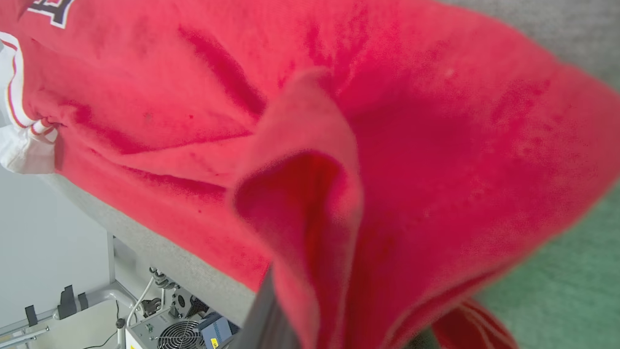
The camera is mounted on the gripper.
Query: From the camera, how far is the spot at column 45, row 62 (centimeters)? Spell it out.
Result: twenty centimetres
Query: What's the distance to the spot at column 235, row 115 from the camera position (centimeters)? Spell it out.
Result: eleven centimetres
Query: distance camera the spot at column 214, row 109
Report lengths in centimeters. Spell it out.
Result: twelve centimetres
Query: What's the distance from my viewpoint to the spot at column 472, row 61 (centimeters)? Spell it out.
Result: seven centimetres
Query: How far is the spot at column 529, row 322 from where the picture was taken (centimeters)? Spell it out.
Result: eight centimetres
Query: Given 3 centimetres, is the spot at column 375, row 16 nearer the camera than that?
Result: no
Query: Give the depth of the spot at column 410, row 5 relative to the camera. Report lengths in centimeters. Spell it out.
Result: seven centimetres
